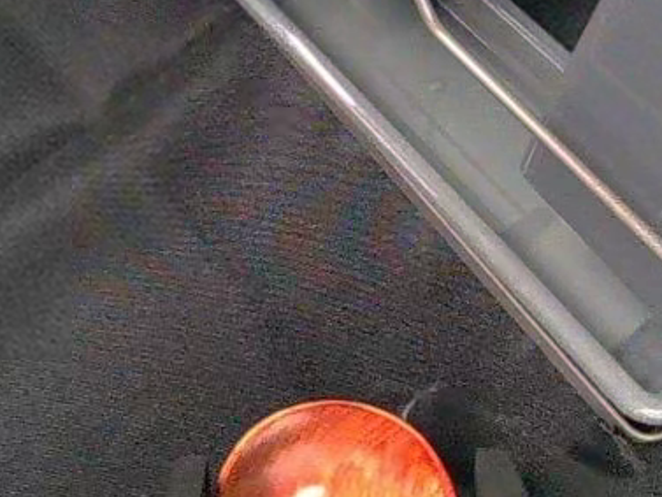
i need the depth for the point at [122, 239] 8 inches
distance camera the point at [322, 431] 7 inches
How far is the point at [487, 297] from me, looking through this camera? 8 inches
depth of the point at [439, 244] 8 inches
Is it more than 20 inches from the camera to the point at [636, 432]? no
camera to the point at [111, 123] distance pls 9 inches
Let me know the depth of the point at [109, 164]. 9 inches
